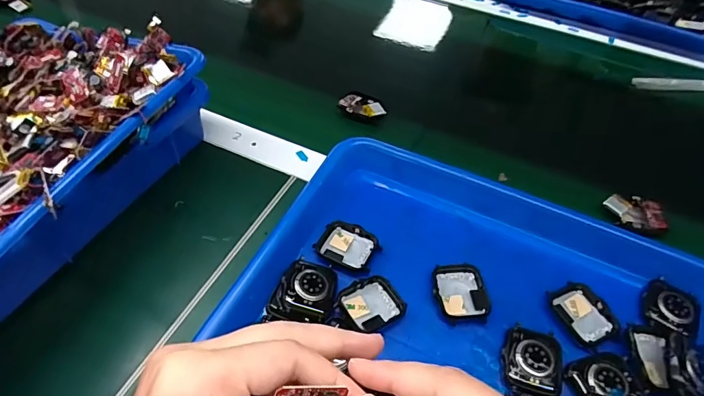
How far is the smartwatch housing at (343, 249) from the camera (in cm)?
33.9
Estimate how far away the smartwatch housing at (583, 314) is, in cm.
31.3
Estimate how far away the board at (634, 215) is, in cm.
40.1
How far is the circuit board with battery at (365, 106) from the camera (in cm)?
48.5
